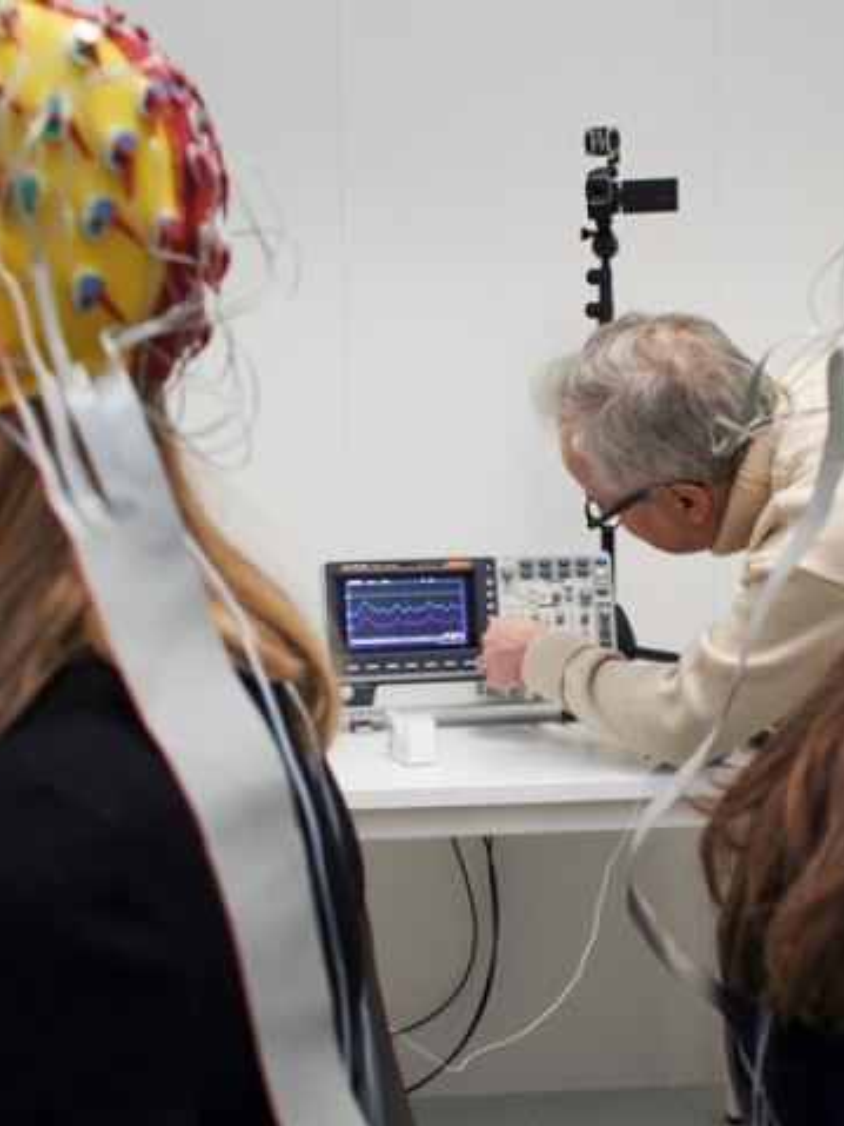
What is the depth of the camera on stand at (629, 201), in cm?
194.8
